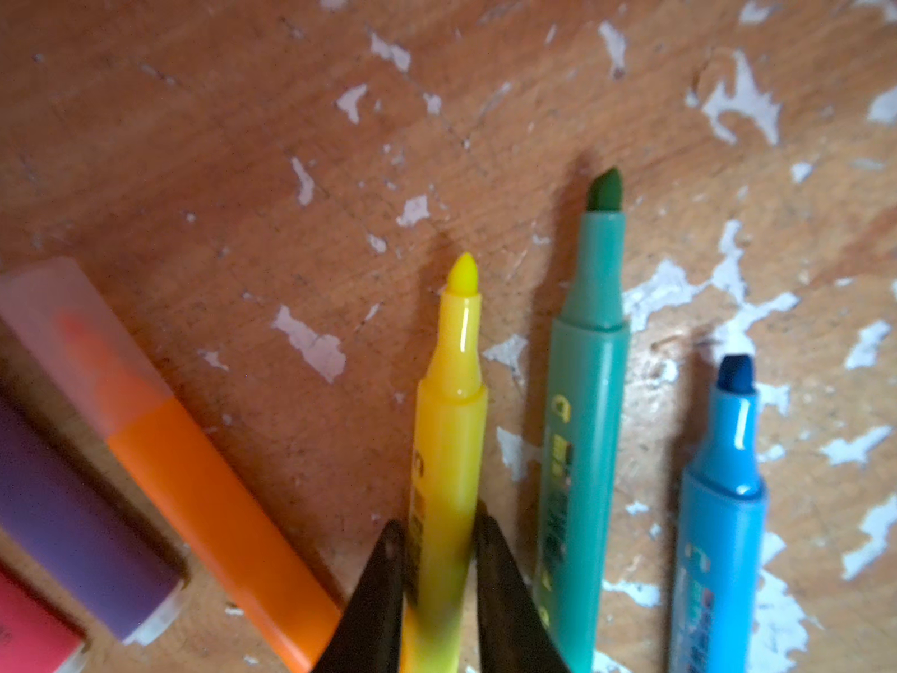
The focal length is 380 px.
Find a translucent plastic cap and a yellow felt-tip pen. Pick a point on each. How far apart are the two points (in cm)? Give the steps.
Translucent plastic cap: pixel (49, 302), depth ≈ 7.7 cm
Yellow felt-tip pen: pixel (452, 393), depth ≈ 7.6 cm
Gap in the image plane ≈ 8.5 cm
Depth gap = 7.7 - 7.6 = 0.1 cm
Distance = √(gap in the image plane² + depth gap²) = √(8.5² + 0.1²) = 8.5 cm
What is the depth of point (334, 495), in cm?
9.6
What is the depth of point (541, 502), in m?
0.086
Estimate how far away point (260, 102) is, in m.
0.074
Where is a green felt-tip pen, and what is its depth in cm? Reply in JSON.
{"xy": [590, 330], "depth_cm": 7.3}
